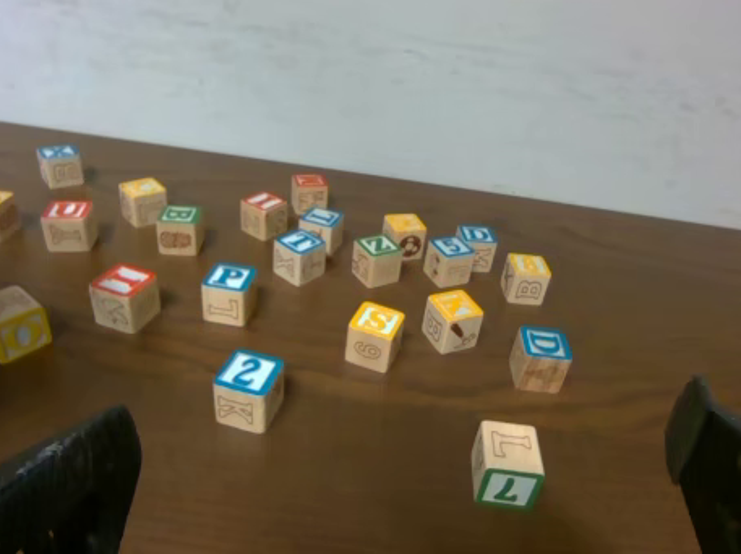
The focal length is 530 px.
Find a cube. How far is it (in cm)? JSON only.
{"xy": [506, 449], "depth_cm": 26.7}
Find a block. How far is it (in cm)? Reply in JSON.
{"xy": [250, 376], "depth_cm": 28.3}
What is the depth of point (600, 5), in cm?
52.0
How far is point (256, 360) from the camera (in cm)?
29.5
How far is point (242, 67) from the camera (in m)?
0.566
